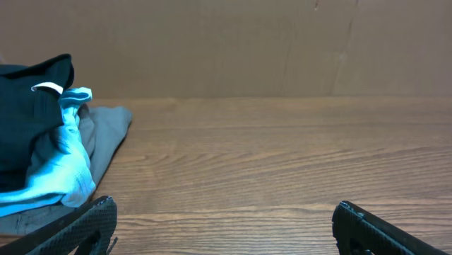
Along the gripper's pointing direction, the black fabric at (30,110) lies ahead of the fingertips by one hundred eighty millimetres.
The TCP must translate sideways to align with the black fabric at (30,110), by two hundred thirty-two millimetres left.
